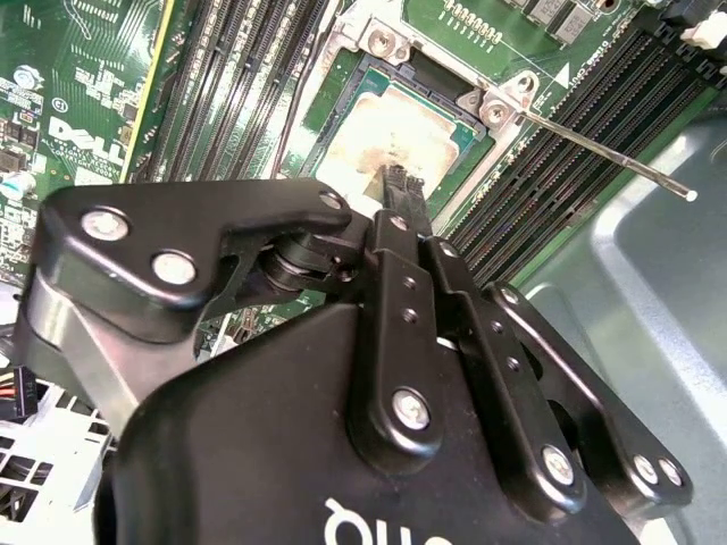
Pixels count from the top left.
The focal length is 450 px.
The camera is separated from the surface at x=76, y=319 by 7.0 cm.
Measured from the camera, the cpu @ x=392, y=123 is 15.8 cm away.
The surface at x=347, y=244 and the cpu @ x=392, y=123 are 6.3 cm apart.
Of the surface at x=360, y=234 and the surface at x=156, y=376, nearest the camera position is the surface at x=156, y=376.
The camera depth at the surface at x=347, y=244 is 11.8 cm.
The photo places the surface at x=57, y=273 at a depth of 6.8 cm.
